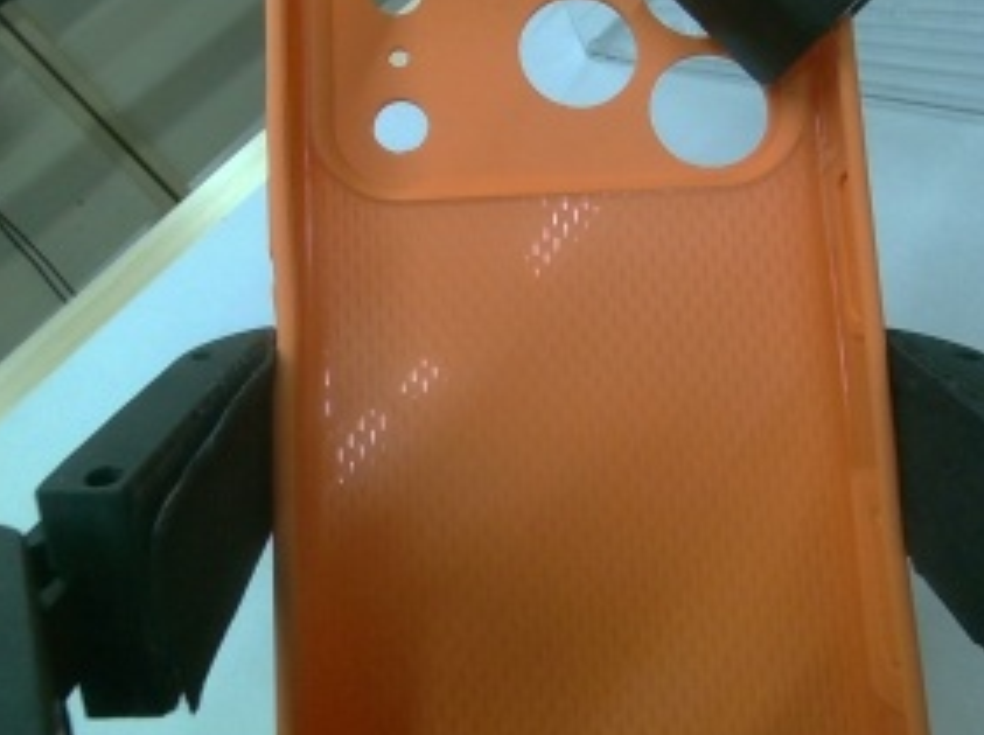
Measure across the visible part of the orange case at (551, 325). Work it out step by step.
Physical size ≈ 6.8 cm
Endpoints: (280, 330), (879, 320)
Size in the image = sqrt((879 - 280)^2 + (330 - 320)^2) = 599 px
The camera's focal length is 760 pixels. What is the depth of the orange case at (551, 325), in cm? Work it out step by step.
Distance from the camera = focal length * physical size / size in the image = 760 * 6.8 / 599 = 8.6 cm
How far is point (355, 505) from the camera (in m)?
0.090
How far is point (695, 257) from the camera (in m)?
0.094
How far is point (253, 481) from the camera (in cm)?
8.1
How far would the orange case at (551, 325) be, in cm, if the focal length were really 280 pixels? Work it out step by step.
Distance from the camera = focal length * physical size / size in the image = 280 * 6.8 / 599 = 3.2 cm
